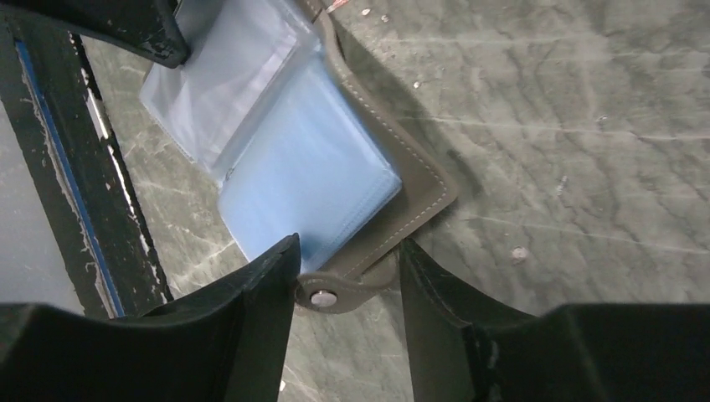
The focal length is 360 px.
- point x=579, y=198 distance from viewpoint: 4.9 inches
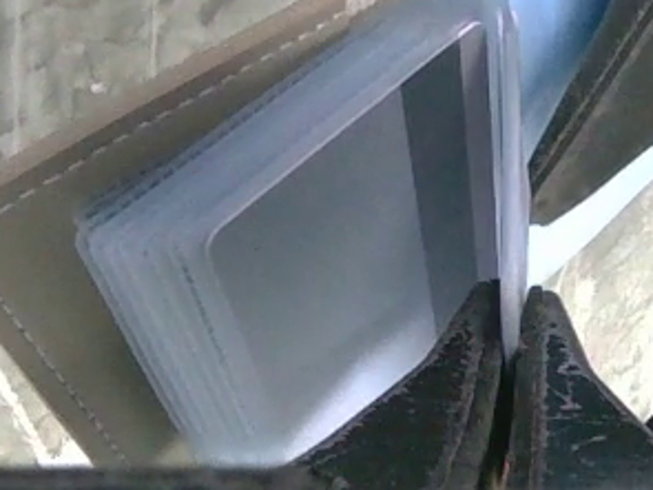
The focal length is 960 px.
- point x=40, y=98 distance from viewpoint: 8.5 inches
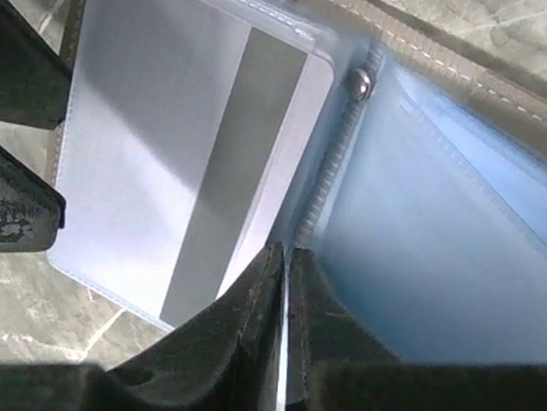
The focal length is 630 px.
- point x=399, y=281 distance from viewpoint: 5.5 inches
